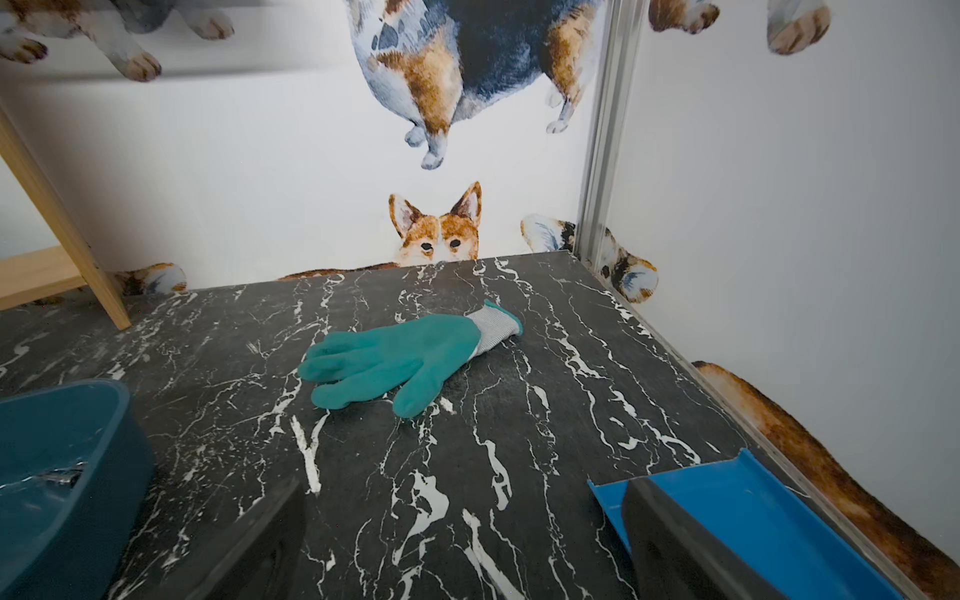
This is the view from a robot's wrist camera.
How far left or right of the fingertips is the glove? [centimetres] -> 4.9 cm to the left, approximately.
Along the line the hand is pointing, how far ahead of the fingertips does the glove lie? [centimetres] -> Around 21.5 cm forward.
